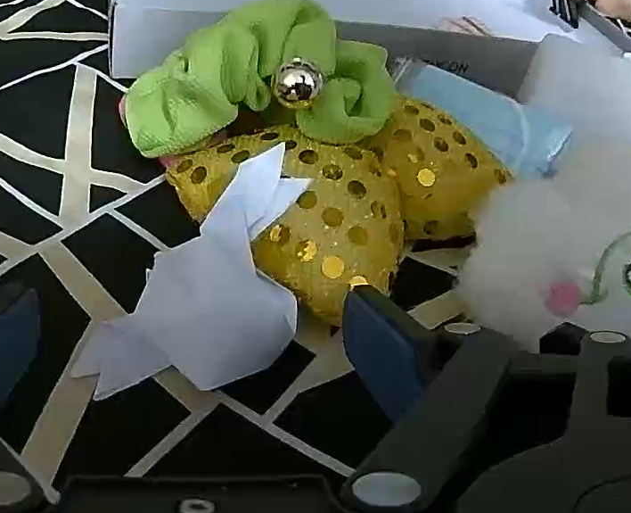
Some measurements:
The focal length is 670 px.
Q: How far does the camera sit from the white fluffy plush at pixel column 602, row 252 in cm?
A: 18.3
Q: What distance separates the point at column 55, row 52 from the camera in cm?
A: 27.6
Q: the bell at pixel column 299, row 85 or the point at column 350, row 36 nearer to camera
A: bell at pixel column 299, row 85
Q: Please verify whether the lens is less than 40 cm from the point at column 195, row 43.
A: Yes.
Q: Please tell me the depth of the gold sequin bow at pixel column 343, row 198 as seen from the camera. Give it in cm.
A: 18.9
